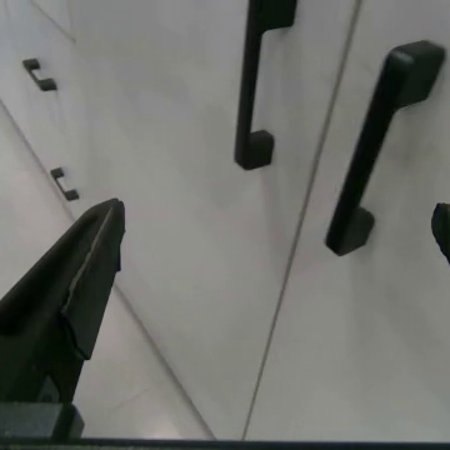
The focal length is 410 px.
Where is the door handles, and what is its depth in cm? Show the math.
Position in the image: (378, 143)
Edges: (333, 250), (422, 42)
Span in pixels = sqrt((422 - 333)^2 + (250 - 42)^2) = 226 px
Physical span ≈ 9.3 cm
Distance = focal length * physical span / span in pixels = 410 * 9.3 / 226 = 16.9 cm
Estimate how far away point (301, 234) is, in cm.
24.0
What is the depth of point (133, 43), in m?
0.346
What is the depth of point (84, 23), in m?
0.431
